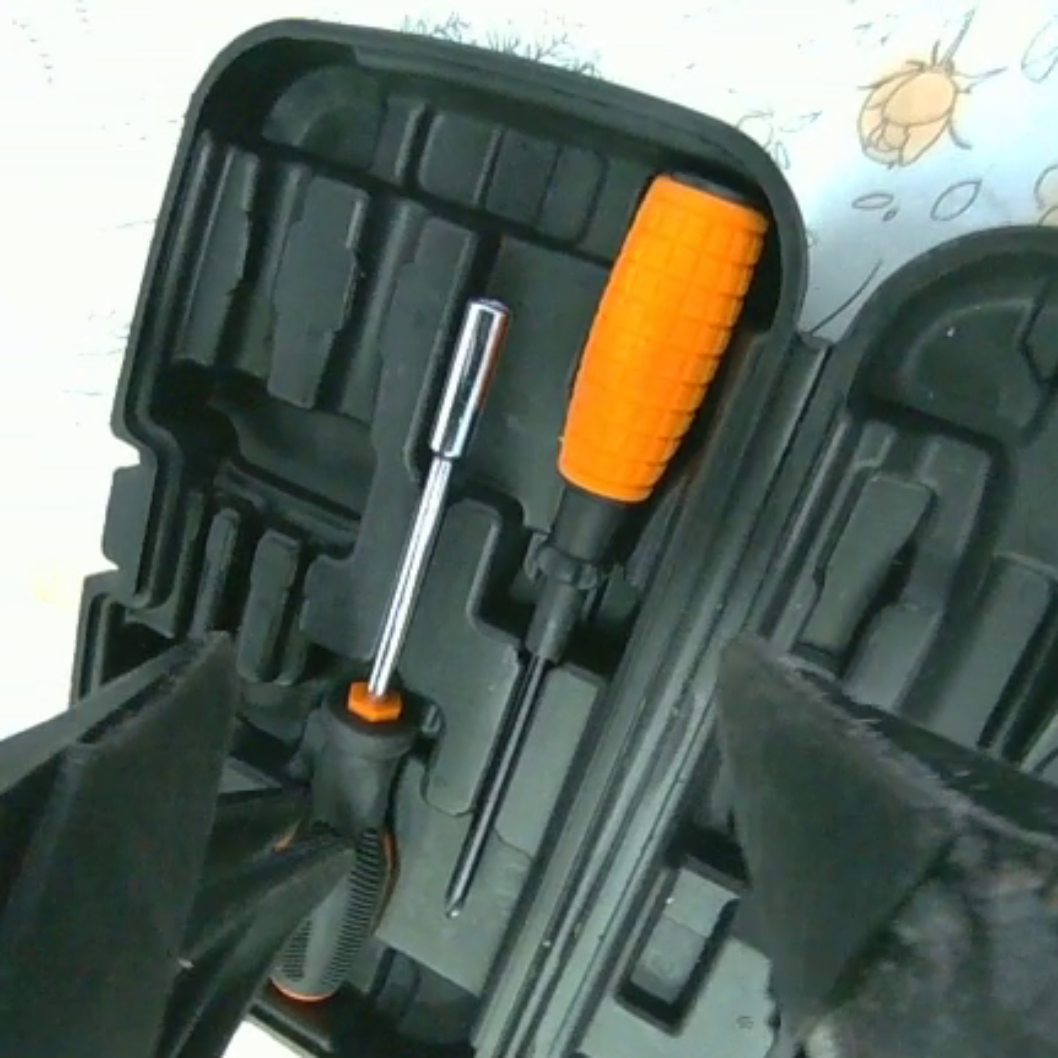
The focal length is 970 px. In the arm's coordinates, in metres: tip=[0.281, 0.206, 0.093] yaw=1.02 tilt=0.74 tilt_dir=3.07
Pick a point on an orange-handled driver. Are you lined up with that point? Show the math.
Orange-handled driver: pixel (678, 281)
Going straight down, the gripper lands at: (594, 560)
Gap right in the picture: about 0.018 m
Gap up in the picture: about 0.058 m
Picture right, in the arm's axes = (cos(yaw), sin(yaw)) = (cos(1.02), sin(1.02)) = (0.523, 0.852)
Picture up, in the arm's axes = (-sin(yaw), cos(yaw)) = (-0.852, 0.523)
Move = gap right * picture right + gap up * picture up = 0.018 * (0.523, 0.852) + 0.058 * (-0.852, 0.523) = (-0.040, 0.046) m
New position = tip + move = (0.281, 0.206) + (-0.040, 0.046) = (0.241, 0.252) m
Distance to move = sqrt((-0.040)^2 + 0.046^2) = 0.061 m
Lined up (within 0.02 m)? 0.061 >= 0.02, so no
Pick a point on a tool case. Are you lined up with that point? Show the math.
Tool case: pixel (978, 506)
Going straight down, the gripper lands at: (594, 560)
Gap right in the picture: about 0.074 m
Gap up in the picture: about 0.016 m
Picture right, in the arm's axes = (cos(yaw), sin(yaw)) = (cos(1.02), sin(1.02)) = (0.523, 0.852)
Picture up, in the arm's axes = (-sin(yaw), cos(yaw)) = (-0.852, 0.523)
Move = gap right * picture right + gap up * picture up = 0.074 * (0.523, 0.852) + 0.016 * (-0.852, 0.523) = (0.025, 0.071) m
New position = tip + move = (0.281, 0.206) + (0.025, 0.071) = (0.306, 0.277) m
Distance to move = sqrt(0.025^2 + 0.071^2) = 0.075 m
Lined up (within 0.02 m)? 0.075 >= 0.02, so no
